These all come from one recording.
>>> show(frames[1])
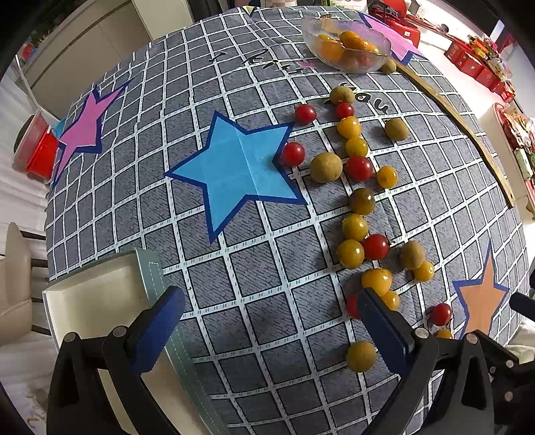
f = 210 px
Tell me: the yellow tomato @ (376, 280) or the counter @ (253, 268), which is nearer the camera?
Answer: The yellow tomato.
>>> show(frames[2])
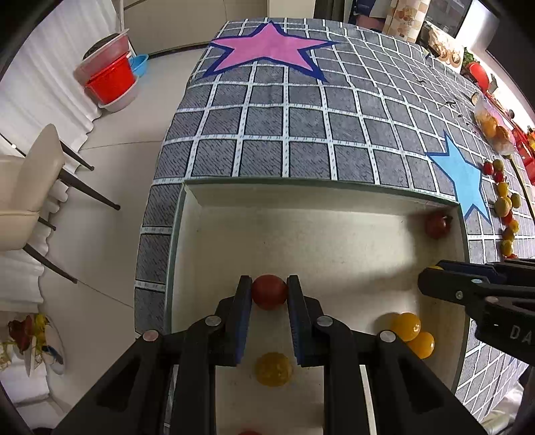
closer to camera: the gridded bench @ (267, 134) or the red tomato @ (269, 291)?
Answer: The red tomato.
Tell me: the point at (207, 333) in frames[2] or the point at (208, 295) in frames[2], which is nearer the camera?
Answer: The point at (207, 333) in frames[2].
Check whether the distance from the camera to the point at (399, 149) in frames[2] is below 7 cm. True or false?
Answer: False.
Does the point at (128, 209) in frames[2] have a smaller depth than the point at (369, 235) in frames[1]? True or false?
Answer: False.
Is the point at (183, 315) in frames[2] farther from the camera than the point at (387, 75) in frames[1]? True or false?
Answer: False.
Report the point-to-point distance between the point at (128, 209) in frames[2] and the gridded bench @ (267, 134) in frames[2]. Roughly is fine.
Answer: Roughly 82 cm.
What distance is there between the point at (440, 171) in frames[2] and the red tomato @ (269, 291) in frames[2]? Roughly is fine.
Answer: Roughly 21 cm.
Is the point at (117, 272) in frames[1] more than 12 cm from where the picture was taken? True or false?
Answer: True.
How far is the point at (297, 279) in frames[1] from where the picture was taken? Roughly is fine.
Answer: Roughly 16 cm.
